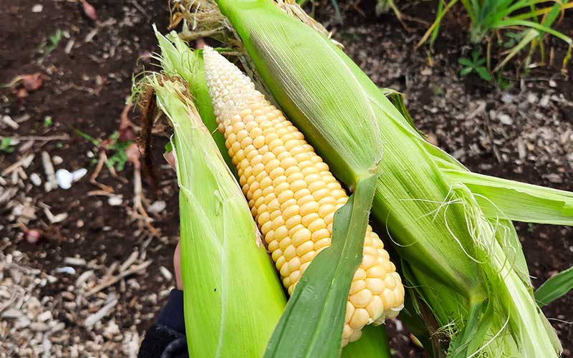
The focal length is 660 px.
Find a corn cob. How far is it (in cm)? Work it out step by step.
Pixel: (294, 195)
Opposite edges: (204, 51), (380, 322)
Span in the image = sqrt((380 - 204)^2 + (322 - 51)^2) = 323 px
Physical span ≈ 17.5 cm
Depth = focal length * physical span / span in the image = 660 * 17.5 / 323 = 35.8 cm
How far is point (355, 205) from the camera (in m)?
0.330
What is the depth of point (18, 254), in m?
0.513
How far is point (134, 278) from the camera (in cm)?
51.4
